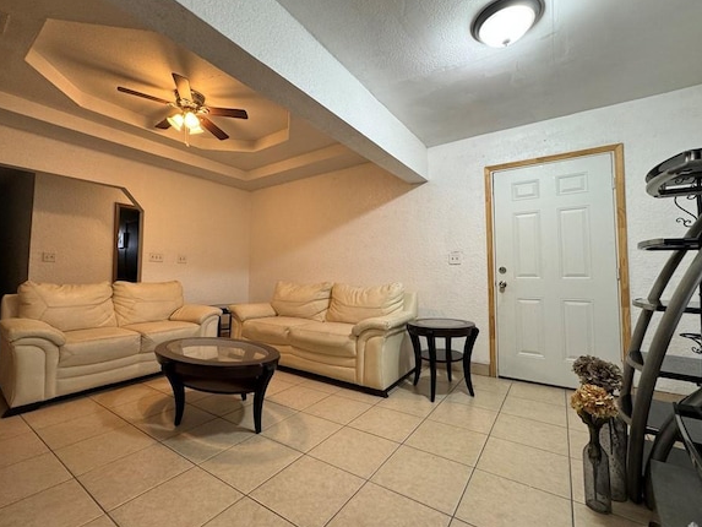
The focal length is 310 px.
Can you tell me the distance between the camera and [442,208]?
10.9 ft

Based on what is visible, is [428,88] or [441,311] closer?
[428,88]

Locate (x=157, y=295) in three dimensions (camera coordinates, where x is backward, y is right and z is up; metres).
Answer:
(-3.36, -2.17, -0.36)

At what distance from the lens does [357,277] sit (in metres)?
3.89

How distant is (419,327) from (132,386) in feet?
8.34

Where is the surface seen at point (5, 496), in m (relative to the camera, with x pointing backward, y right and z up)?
(-1.33, -1.55, -1.04)

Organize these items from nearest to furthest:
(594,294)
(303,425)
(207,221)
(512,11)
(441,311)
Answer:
(512,11)
(303,425)
(594,294)
(441,311)
(207,221)

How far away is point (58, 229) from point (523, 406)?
5.48 meters

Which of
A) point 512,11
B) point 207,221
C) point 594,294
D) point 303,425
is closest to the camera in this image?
point 512,11

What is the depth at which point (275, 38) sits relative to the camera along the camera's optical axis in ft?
5.15

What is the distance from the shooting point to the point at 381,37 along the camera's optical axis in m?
1.84

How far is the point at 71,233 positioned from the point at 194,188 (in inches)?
65.2

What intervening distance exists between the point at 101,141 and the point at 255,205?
7.16 feet

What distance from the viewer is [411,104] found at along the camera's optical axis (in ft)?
8.46

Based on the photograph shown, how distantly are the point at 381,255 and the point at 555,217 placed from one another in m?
1.74

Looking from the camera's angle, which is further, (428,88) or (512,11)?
(428,88)

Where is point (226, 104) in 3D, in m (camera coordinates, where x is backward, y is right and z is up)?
(-2.83, -1.19, 1.51)

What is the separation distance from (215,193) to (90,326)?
240cm

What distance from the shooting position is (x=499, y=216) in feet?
10.0

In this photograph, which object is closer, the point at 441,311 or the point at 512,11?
the point at 512,11

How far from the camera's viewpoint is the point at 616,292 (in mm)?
2595

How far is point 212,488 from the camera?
144 centimetres

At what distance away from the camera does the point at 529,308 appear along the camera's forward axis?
2.94m
